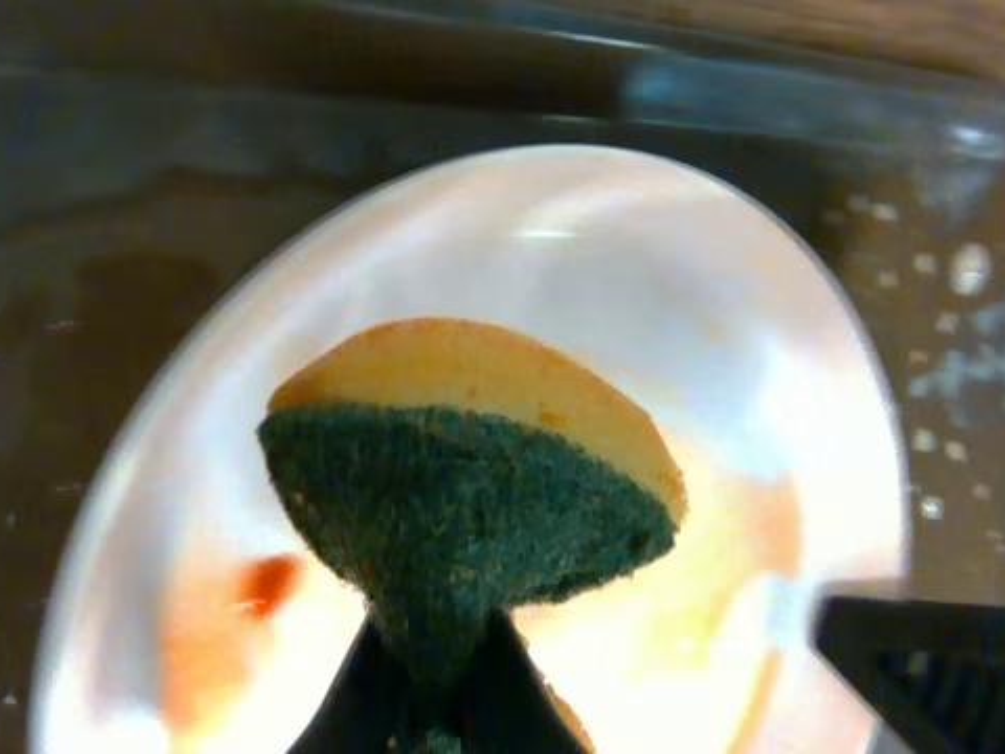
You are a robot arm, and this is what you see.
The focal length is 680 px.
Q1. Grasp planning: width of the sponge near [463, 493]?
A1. 4.1 centimeters

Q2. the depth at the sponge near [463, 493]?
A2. 7.3 centimeters

